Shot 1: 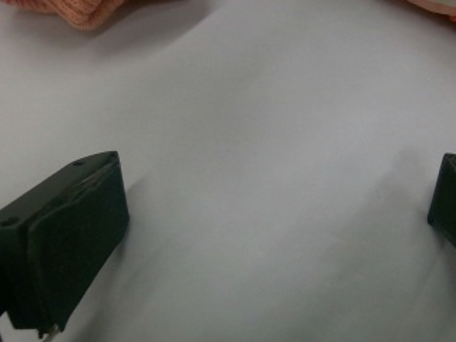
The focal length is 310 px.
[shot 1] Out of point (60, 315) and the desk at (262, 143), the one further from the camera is the desk at (262, 143).
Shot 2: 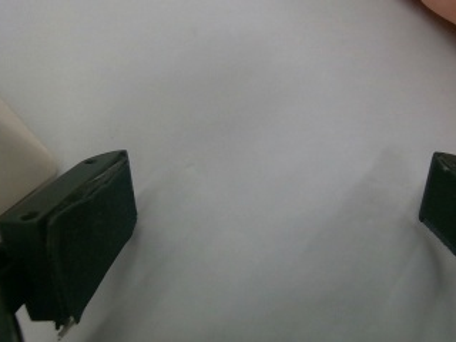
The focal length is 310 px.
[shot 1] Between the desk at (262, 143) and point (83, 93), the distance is 7.1 cm.
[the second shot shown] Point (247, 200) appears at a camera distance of 10.6 cm.
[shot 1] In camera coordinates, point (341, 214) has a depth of 9.7 cm.
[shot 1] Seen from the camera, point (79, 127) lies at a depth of 11.6 cm.
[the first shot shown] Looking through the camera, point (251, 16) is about 13.4 cm away.
